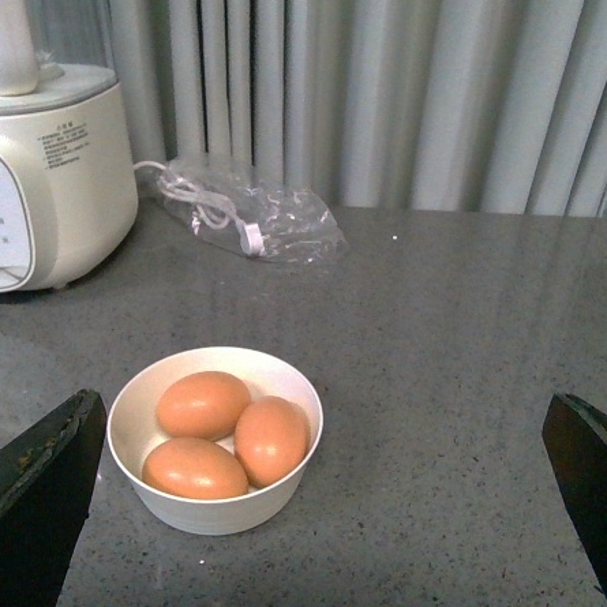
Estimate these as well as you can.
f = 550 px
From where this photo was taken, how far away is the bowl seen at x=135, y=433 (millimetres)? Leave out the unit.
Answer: 321
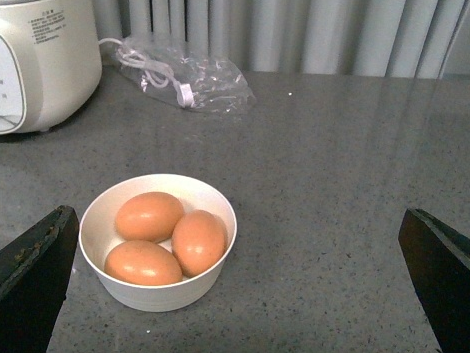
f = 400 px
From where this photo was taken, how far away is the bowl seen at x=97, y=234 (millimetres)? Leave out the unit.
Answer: 320
